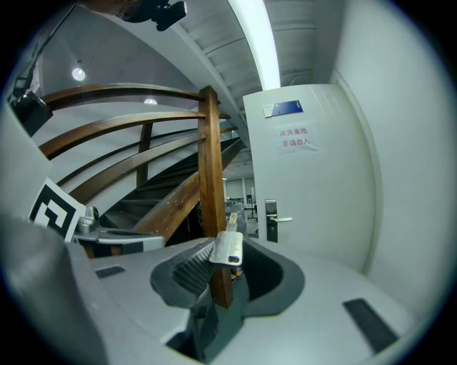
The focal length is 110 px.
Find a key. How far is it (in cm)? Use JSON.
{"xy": [228, 248], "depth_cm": 9.2}
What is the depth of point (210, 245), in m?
0.092
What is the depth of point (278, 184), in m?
0.644
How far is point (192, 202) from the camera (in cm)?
76.9
